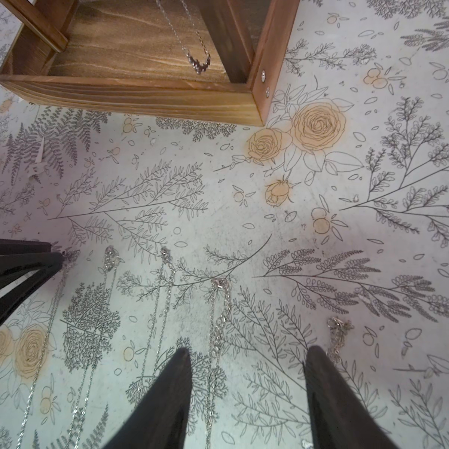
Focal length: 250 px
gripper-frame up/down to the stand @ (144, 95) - up by 3.3 inches
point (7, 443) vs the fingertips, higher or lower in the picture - lower
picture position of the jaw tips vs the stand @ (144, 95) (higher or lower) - lower
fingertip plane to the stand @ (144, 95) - 6.1 inches
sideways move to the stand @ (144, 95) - left by 3.2 inches
